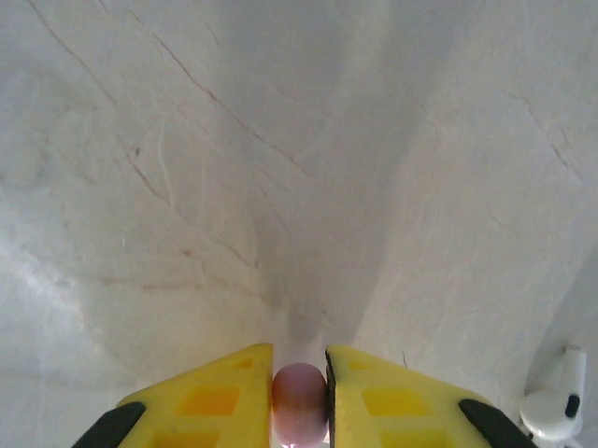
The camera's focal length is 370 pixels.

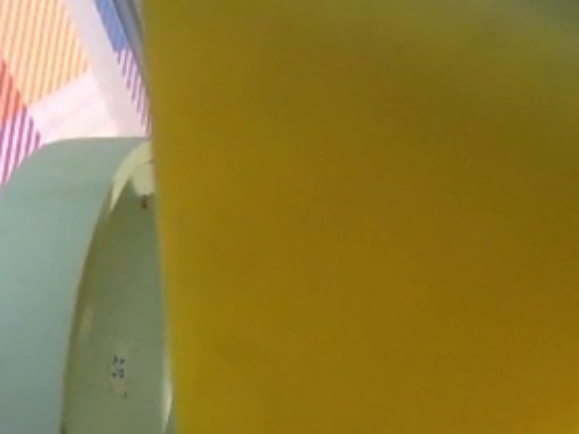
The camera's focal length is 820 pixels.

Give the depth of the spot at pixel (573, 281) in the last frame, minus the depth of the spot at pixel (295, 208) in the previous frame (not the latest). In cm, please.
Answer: -5.7 centimetres.
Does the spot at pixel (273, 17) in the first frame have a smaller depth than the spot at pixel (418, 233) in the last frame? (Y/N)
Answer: N.
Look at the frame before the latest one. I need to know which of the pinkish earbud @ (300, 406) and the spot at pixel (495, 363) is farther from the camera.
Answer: The spot at pixel (495, 363).
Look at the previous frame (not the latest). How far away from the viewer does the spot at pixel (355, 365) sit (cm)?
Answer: 7.7 centimetres.
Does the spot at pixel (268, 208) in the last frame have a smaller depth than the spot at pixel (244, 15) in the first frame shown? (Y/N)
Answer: Y.
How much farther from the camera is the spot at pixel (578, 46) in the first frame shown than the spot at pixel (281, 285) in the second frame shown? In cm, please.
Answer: 6.2 centimetres.
